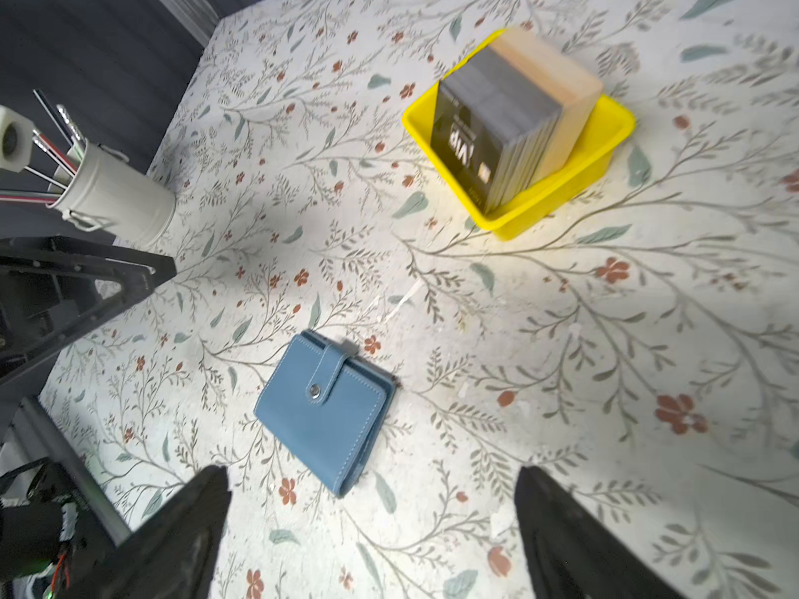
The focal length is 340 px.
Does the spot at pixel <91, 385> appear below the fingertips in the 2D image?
no

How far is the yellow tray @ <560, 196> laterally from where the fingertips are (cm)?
11.4 centimeters right

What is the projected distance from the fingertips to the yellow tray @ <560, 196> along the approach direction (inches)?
6.0 inches

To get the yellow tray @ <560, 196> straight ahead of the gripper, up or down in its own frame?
up

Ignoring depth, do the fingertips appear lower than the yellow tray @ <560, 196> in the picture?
yes

